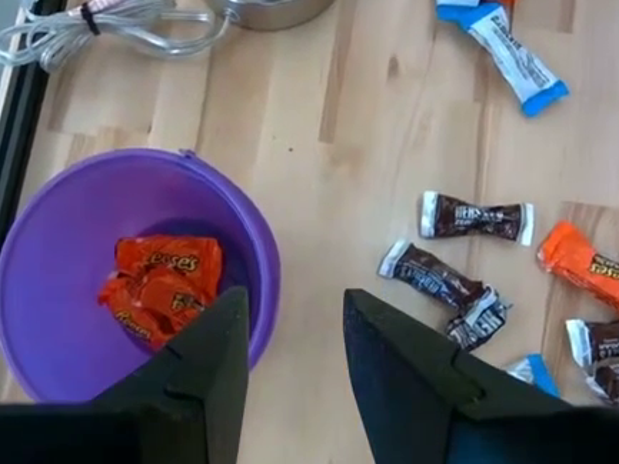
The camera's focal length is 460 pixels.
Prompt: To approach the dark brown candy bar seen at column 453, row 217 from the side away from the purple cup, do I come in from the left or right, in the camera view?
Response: right

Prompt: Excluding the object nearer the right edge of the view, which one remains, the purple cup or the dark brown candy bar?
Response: the purple cup

